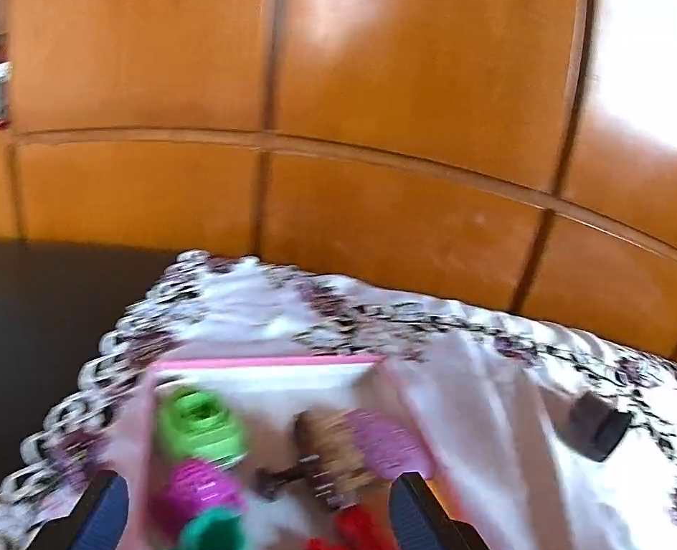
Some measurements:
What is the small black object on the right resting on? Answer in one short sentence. The small black object is resting on the white patterned cloth.
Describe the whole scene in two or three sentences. A shallow box with a pink rim holds a jumble of colourful small objects, including green, purple and red ones. It sits on a white cloth with a floral border, with a small black object off to the right. Behind it is a shiny orange-brown panelled surface, and the picture is somewhat blurry.
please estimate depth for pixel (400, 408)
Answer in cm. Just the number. 32.2
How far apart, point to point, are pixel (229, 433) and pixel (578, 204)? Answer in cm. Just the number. 54.4
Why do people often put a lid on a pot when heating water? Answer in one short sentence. A lid keeps the heat in, so the water boils faster.
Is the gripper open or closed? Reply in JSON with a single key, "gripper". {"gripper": "open"}
